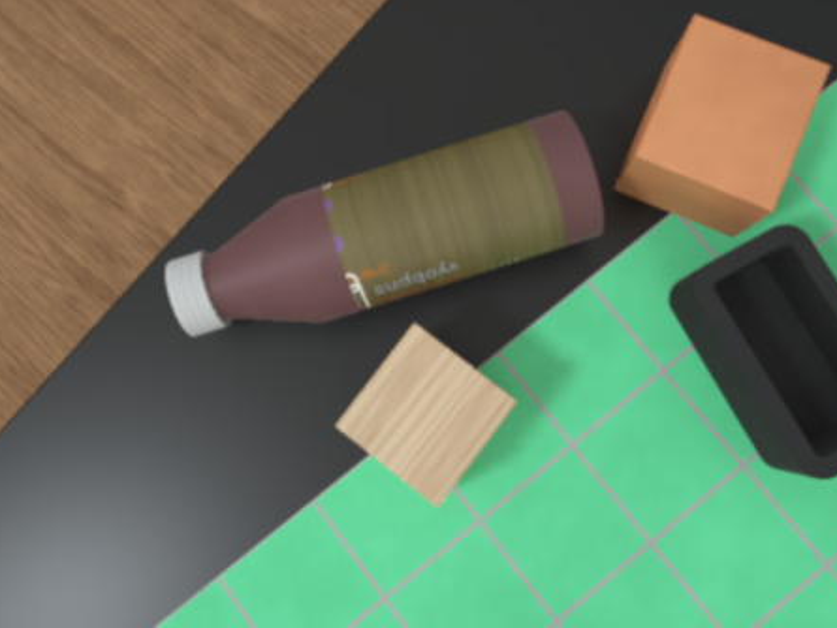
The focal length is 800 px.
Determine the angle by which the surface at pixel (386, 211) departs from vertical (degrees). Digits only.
85
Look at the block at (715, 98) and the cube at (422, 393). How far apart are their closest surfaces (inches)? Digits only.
4
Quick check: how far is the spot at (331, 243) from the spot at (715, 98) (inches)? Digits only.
6
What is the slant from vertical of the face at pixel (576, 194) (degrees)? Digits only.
61
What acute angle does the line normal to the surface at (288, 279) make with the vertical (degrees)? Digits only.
31
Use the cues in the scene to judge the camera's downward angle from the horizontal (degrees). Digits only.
83
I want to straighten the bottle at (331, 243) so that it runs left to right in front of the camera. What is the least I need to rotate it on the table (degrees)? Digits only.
17
